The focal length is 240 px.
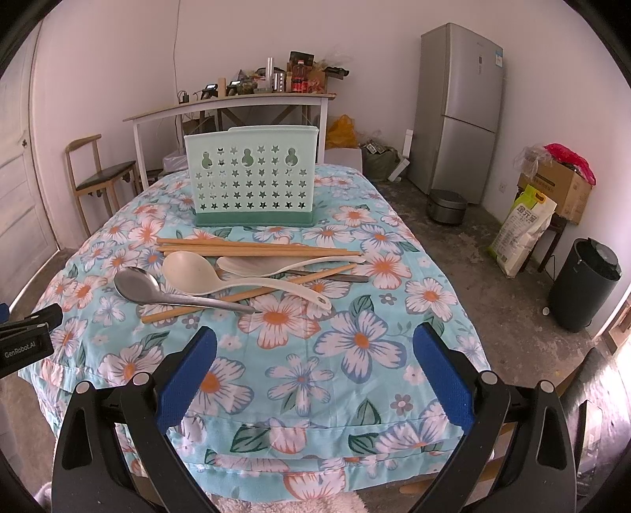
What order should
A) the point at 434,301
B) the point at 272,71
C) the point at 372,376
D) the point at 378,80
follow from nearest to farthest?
the point at 372,376, the point at 434,301, the point at 272,71, the point at 378,80

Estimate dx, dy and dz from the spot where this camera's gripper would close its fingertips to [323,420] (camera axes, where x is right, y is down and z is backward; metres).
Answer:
(0.007, 0.072, -0.011)

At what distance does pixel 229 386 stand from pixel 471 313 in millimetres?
1068

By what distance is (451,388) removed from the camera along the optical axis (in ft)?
0.22

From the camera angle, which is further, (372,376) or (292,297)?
(292,297)

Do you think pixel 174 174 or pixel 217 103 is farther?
pixel 217 103

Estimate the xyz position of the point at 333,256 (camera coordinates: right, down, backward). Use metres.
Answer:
(0.025, -0.006, -0.288)

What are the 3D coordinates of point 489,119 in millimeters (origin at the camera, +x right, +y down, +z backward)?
(1542, -1232, -1414)

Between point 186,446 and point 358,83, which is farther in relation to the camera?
point 358,83

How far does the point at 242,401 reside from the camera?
142 millimetres

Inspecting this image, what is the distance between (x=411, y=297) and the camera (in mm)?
244

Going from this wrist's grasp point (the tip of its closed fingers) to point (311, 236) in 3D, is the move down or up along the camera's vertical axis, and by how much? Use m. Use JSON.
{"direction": "up", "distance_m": 0.069}

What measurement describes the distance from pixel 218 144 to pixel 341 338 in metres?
0.28

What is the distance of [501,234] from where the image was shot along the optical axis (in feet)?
3.71

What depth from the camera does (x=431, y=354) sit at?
8.7cm

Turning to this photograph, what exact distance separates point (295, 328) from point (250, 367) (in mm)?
55

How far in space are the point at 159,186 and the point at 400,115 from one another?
2.35 meters

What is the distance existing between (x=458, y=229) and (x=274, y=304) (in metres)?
1.69

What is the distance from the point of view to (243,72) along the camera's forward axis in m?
1.58

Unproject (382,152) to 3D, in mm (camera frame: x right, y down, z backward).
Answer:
(642, -994, -1997)

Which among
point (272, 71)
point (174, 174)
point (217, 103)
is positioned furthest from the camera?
point (272, 71)

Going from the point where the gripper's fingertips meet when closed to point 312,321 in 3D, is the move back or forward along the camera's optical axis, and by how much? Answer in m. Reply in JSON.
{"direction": "forward", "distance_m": 0.087}

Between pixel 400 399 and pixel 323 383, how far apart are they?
0.199ft

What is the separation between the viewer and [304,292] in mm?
240

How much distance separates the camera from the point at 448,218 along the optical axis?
1476mm

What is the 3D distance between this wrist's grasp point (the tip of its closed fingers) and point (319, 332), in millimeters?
81

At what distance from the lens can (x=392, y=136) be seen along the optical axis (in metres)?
2.14
